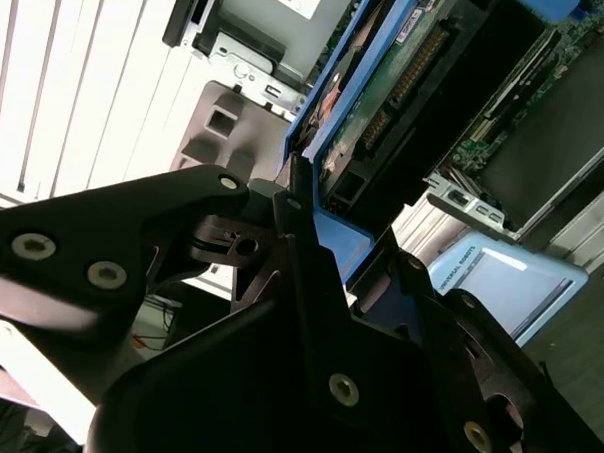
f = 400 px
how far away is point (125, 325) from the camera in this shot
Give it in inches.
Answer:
2.8
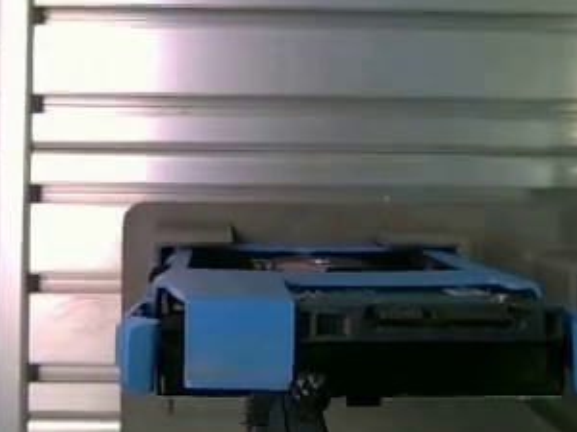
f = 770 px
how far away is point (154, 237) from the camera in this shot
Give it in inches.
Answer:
13.1
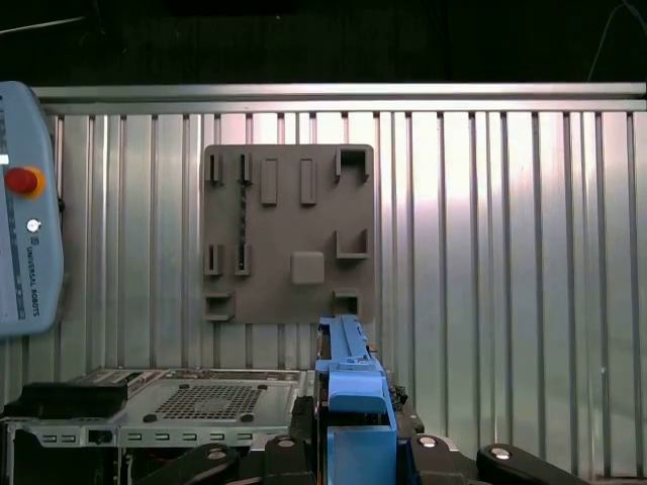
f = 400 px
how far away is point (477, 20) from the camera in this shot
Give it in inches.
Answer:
52.0
